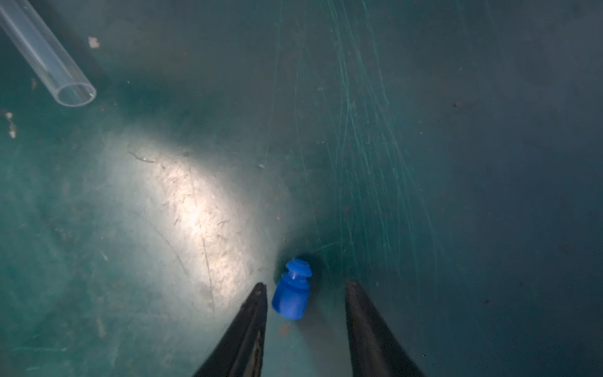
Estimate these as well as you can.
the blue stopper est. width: 1.5 cm
